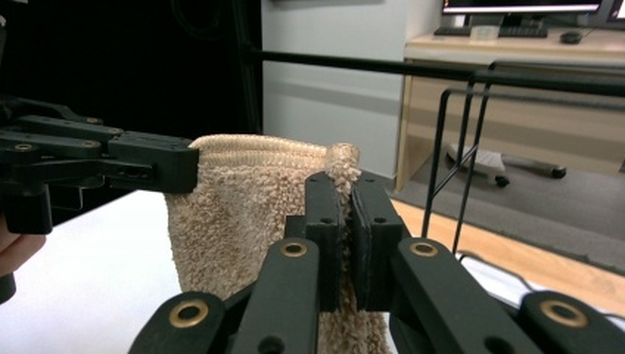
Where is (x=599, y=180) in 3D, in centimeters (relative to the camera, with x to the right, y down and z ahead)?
(153.0, 2.1, 169.3)

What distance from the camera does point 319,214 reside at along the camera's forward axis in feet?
0.258

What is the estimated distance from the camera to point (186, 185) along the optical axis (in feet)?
0.518

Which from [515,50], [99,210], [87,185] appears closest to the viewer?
[87,185]

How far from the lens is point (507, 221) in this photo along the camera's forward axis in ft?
4.709

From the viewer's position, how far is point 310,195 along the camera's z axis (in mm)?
90

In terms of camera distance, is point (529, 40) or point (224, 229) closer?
point (224, 229)

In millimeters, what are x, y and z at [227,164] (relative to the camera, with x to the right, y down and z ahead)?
(-41, -6, 154)

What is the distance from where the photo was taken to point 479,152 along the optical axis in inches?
71.15

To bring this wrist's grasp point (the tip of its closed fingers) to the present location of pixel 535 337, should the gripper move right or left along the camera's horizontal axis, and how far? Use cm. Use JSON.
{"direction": "right", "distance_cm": 2.8}

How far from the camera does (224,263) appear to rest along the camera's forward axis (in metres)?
0.163

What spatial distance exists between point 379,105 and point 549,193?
0.981 m

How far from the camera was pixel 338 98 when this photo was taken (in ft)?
5.378

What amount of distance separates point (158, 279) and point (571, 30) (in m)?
1.752

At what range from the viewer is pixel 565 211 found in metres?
1.480

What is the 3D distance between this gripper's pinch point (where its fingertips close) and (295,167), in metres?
0.026

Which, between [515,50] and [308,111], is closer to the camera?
[515,50]

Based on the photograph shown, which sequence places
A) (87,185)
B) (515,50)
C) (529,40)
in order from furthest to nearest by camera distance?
(529,40), (515,50), (87,185)

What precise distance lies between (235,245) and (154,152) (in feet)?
0.193

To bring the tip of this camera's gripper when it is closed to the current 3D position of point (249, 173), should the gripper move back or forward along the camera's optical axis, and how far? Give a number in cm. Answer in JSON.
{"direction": "forward", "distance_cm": 3.3}

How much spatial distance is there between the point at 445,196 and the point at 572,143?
582mm

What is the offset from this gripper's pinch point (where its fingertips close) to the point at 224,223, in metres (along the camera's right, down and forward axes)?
(-0.052, 0.016, 0.046)

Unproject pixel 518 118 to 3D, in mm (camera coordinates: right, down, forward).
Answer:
(802, -226, 1238)

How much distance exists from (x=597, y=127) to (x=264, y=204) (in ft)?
4.613

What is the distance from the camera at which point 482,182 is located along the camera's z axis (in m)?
1.740

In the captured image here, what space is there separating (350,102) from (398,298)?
1596 mm

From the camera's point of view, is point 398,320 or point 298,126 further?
point 298,126
